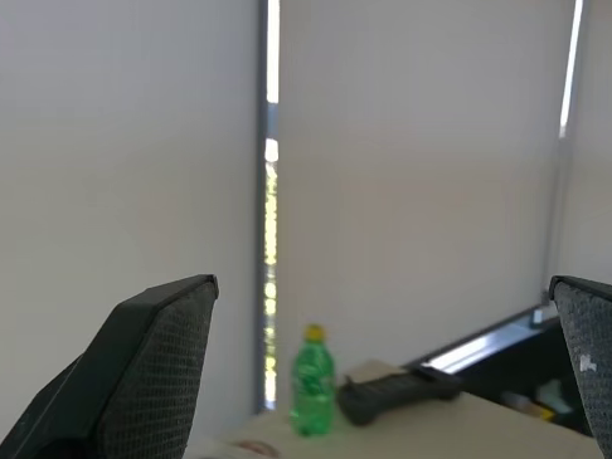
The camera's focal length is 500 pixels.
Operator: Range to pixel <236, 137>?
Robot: approximately 79.5 centimetres
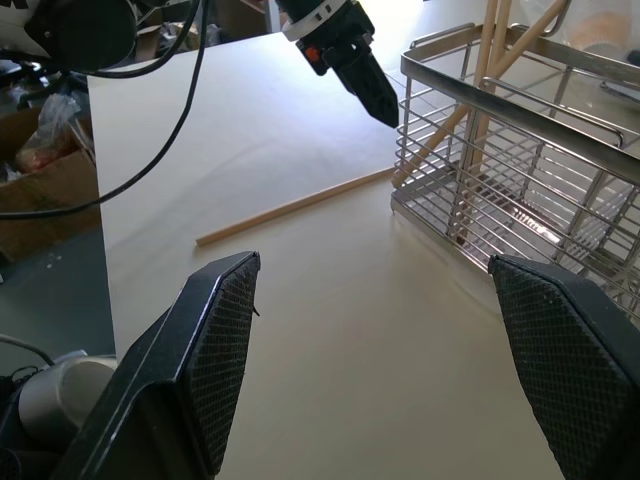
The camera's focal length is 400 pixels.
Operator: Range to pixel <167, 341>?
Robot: approximately 6.3 centimetres
